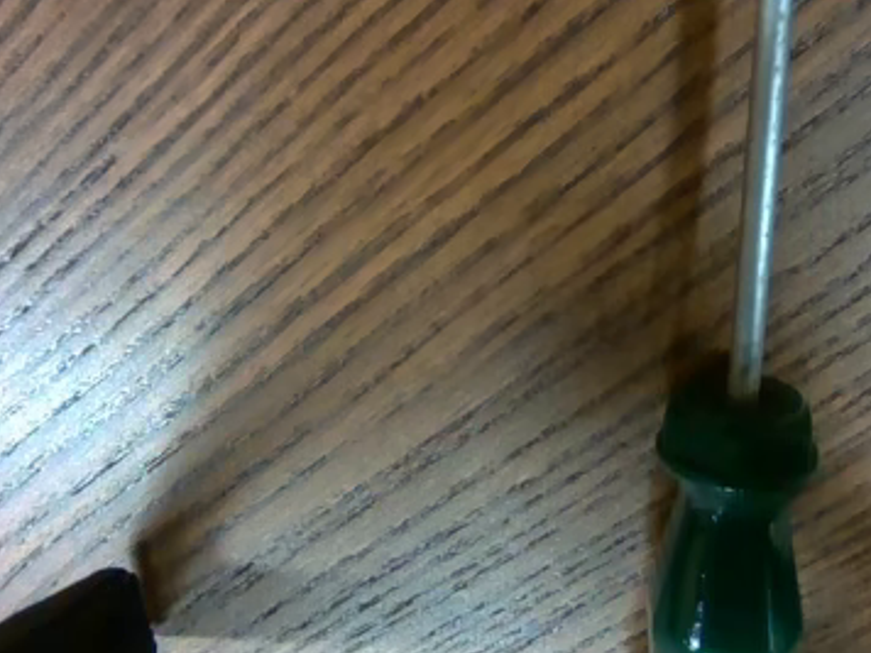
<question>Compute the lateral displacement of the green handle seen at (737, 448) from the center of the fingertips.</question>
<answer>Right: 0.8 in.</answer>
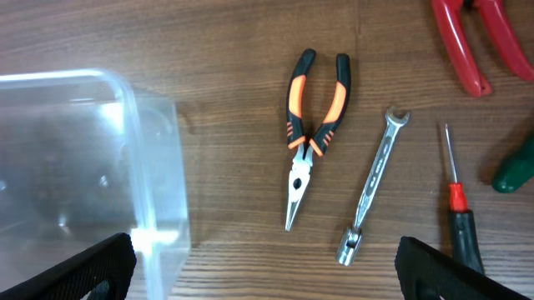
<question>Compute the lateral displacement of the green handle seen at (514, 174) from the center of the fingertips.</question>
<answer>Right: 7.7 in.</answer>
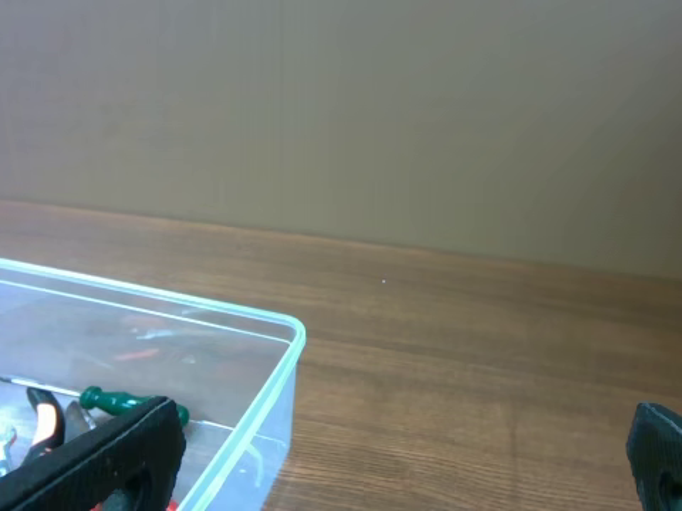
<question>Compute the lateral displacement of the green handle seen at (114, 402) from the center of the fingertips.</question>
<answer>Left: 7.9 in.</answer>
